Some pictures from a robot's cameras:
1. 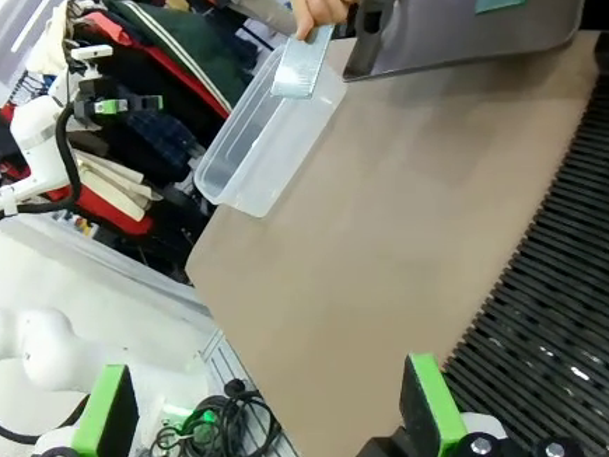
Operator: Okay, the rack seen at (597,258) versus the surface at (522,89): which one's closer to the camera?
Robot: The rack seen at (597,258) is nearer.
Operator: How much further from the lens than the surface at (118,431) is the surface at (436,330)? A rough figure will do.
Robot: 38 centimeters behind.
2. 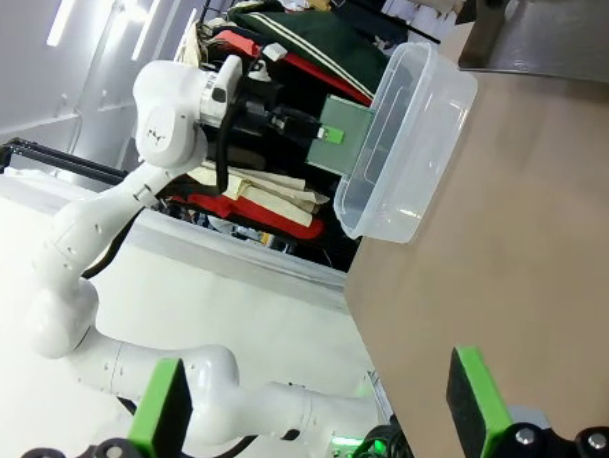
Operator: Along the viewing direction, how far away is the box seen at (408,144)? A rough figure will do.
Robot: Looks like 70 centimeters.
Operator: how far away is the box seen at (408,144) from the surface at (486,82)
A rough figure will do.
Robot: They're about 16 centimeters apart.
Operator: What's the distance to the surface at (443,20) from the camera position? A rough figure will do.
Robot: Maybe 337 centimeters.
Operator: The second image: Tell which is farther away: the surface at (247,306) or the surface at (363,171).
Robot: Farther: the surface at (247,306)
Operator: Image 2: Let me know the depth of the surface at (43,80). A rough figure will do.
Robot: The surface at (43,80) sits about 305 centimeters away.
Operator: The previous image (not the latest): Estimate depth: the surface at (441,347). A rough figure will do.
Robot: It's about 48 centimeters away.
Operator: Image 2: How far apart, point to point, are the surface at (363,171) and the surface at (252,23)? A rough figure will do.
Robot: Estimated: 118 centimeters.
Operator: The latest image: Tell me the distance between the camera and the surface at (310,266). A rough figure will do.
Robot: Depth: 245 centimeters.
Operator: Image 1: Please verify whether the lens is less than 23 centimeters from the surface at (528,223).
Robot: Nope
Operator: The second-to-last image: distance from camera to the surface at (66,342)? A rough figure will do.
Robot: 86 centimeters, roughly.
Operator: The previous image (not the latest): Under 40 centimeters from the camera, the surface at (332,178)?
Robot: Nope
